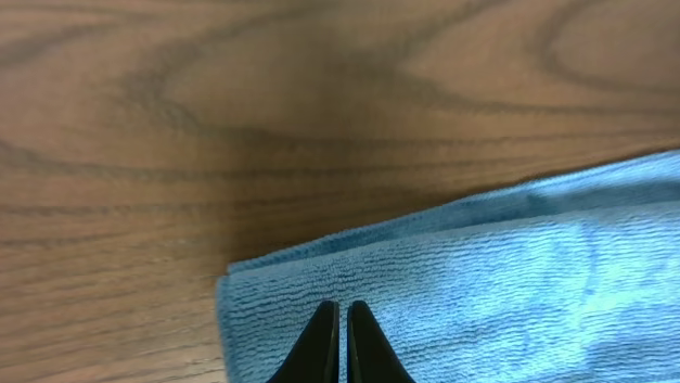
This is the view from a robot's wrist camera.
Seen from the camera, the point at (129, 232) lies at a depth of 5.8 inches.
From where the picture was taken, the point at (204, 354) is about 5.7 inches away.
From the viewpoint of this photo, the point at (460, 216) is 6.5 inches away.
